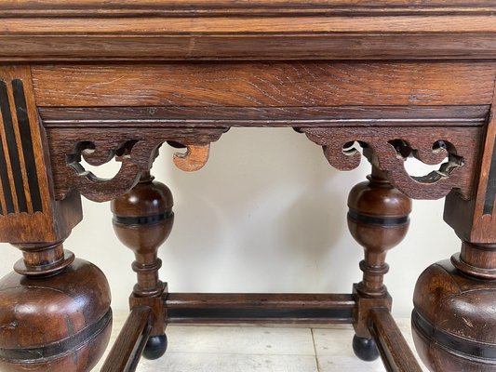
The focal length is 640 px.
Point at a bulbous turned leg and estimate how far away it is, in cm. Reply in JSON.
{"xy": [376, 241], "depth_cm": 147.4}
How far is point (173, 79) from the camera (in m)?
0.901
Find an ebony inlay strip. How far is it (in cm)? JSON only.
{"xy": [27, 144], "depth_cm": 91.8}
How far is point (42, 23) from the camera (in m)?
0.832
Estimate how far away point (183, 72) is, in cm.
89.9
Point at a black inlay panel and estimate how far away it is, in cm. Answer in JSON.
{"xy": [256, 313], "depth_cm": 157.0}
